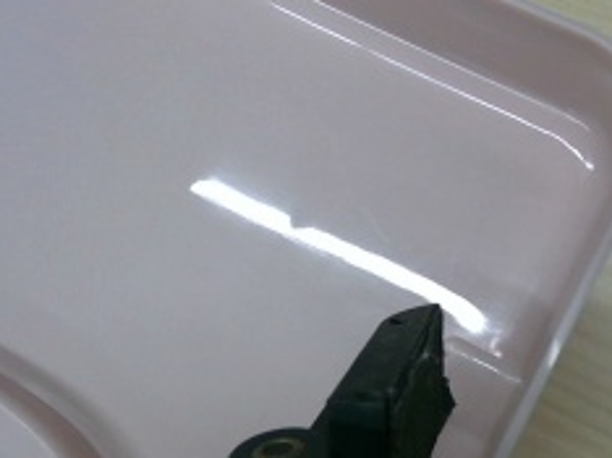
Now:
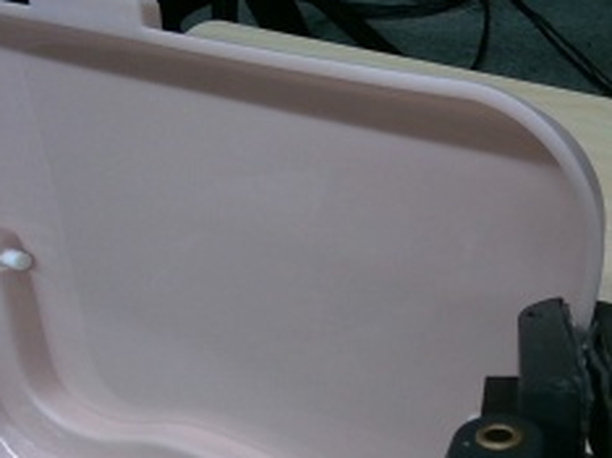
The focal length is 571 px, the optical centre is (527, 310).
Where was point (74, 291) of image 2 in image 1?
out of view
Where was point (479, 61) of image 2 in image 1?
out of view
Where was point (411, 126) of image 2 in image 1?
out of view
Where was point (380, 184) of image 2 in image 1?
out of view
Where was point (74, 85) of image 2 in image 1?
out of view
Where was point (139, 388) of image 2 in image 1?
out of view
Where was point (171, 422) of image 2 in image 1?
out of view
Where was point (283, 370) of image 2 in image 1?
out of view
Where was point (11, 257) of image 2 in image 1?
out of view
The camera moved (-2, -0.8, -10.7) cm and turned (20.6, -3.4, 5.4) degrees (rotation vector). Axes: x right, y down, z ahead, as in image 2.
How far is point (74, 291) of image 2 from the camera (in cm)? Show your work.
Same point in image 1: out of view, so can't triangulate
Depth ≈ 19.4 cm
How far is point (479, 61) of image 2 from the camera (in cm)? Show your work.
Same point in image 1: out of view, so can't triangulate
Depth ≈ 142.9 cm
